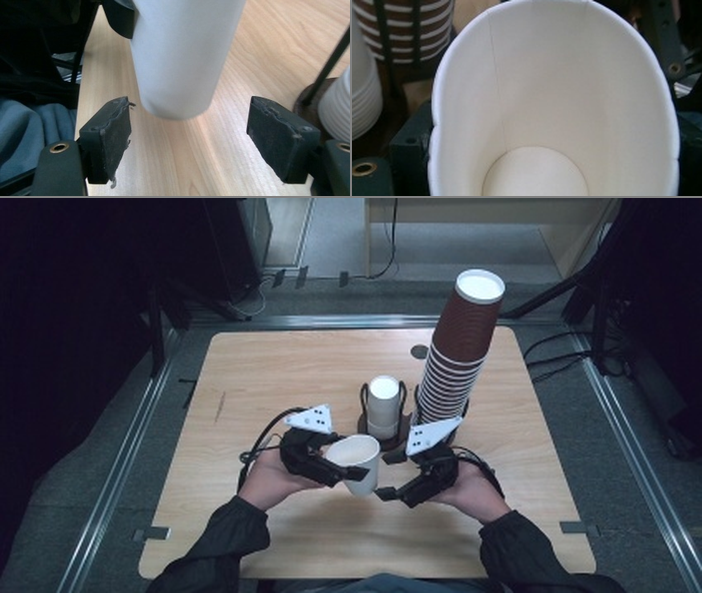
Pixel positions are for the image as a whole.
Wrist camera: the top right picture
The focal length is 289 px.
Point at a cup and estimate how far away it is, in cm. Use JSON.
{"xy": [554, 115], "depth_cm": 11.9}
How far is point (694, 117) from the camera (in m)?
0.325
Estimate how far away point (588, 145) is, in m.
0.111
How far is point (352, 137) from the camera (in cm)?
20.7
